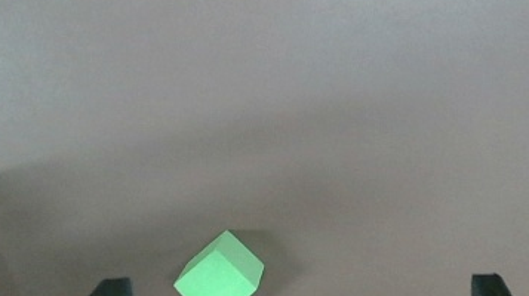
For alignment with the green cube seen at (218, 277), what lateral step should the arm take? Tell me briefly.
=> Best guess: 110 millimeters to the left.
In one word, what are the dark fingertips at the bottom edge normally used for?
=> Gripping
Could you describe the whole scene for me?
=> A single light green block sits near the bottom of the view on a plain, greyish-brown surface. Soft shadows fall across the surface, and two dark tips, probably the gripper's fingers, show at the bottom edge. The rest of the surface looks empty.
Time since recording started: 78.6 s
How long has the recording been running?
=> The recording has been running for 78.6 seconds.
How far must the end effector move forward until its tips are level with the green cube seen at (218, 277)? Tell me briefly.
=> 389 millimeters more.
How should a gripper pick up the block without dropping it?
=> Grip opposite flat sides gently.
